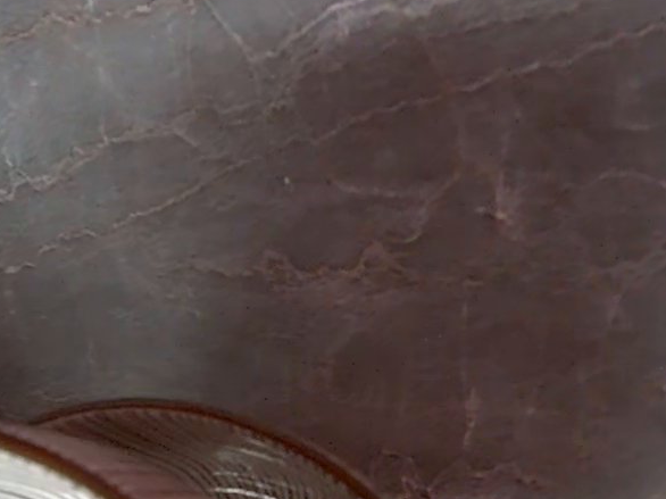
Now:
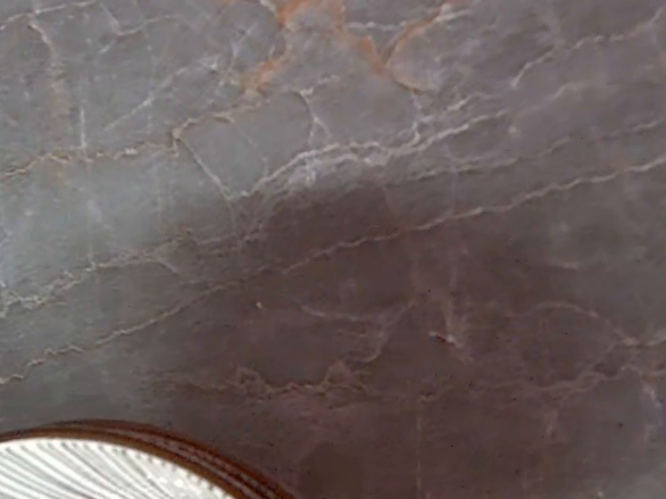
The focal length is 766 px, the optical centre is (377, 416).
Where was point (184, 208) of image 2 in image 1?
[203, 72]
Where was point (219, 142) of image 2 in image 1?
out of view
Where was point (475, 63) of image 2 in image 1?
out of view
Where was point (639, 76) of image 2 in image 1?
out of view
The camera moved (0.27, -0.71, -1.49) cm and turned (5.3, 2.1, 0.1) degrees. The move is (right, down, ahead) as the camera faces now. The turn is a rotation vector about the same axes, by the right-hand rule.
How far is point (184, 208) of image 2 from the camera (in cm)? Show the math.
Same point in image 1: (203, 72)
Lens distortion: small, but non-square pixels can throw off triangulation
Depth by eye ≈ 19.0 cm
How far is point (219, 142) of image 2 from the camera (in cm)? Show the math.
Same point in image 1: out of view, so can't triangulate
Depth by eye ≈ 18.8 cm
